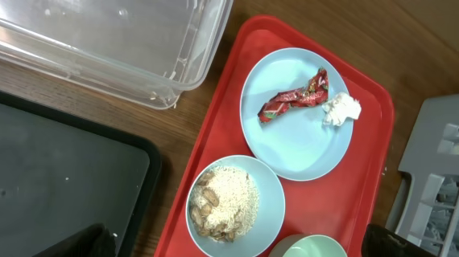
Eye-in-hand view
| the red tray near (331, 201) sideways distance from gripper (m; use signs: + is right) | 0.142 |
| closest to claw, the plate near (300, 145) or the black tray near (70, 171) | black tray |
| the red tray near (331, 201) forward offset from fingertips along the gripper's pointing direction (m) | 0.249 |
